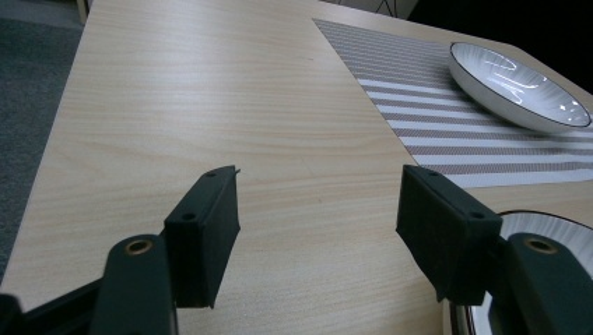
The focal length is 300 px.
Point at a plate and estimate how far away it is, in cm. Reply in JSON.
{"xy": [515, 92], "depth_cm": 43.1}
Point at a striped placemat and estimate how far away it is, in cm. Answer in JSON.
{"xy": [462, 143], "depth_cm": 29.7}
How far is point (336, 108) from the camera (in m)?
0.27
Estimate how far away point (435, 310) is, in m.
0.16
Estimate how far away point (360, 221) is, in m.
0.19
